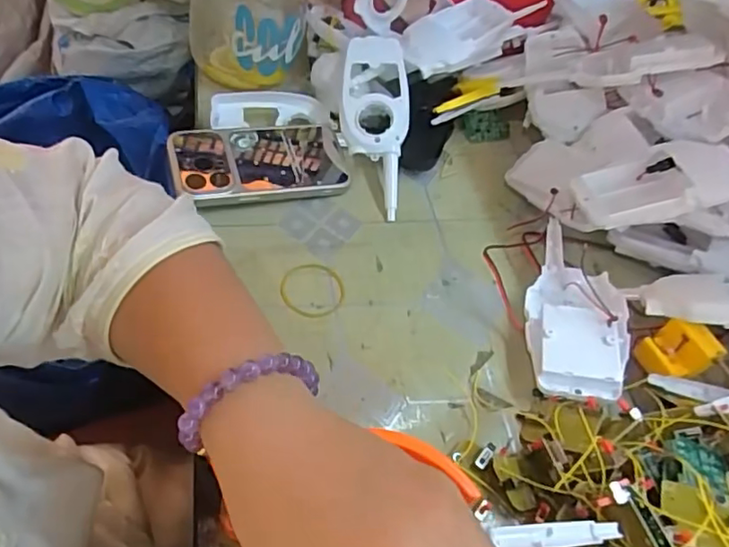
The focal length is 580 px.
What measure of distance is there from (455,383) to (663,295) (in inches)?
6.13

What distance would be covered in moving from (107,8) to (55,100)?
6.61 inches

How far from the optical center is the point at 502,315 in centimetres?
45.1

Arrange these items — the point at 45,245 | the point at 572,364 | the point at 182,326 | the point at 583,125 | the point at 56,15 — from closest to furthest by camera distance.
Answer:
the point at 45,245
the point at 182,326
the point at 572,364
the point at 583,125
the point at 56,15

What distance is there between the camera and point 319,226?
47.7 cm

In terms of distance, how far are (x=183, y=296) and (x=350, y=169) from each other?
28.4 centimetres

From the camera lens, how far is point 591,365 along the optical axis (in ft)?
1.282

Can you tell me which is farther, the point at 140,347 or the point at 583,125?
the point at 583,125

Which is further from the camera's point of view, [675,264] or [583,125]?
[583,125]

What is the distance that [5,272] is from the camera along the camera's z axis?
24.5 centimetres

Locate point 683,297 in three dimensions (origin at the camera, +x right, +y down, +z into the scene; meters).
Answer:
(0.210, 0.017, 0.421)

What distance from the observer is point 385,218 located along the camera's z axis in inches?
19.50

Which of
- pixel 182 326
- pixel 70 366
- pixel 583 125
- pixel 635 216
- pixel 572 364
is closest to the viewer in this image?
pixel 182 326

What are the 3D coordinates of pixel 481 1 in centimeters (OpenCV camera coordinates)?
(10.4, -25.2, 56.7)

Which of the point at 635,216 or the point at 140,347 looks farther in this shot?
the point at 635,216

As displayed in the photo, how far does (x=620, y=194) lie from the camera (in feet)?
1.521

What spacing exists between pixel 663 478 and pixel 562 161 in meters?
0.262

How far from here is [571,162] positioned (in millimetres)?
494

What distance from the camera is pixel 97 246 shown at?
0.899ft

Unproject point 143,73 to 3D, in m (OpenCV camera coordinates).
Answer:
(-0.271, -0.244, 0.688)

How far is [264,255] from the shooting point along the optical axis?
1.471 ft

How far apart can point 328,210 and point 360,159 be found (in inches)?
2.81

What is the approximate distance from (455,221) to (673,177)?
0.155m
